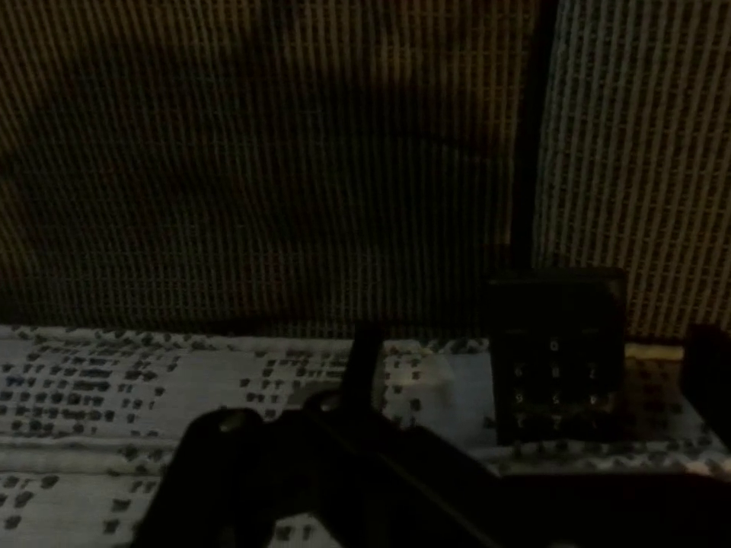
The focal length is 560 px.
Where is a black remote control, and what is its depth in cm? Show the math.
Position in the image: (554, 307)
Opposite edges: (556, 269), (562, 439)
Apparent size = sqrt((562 - 556)^2 + (439 - 269)^2) = 170 px
True size: about 6.0 cm
Distance from the camera = focal length * true size / apparent size = 560 * 6.0 / 170 = 19.8 cm
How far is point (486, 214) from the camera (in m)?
0.26
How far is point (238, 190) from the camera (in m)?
0.27
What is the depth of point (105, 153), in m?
0.27
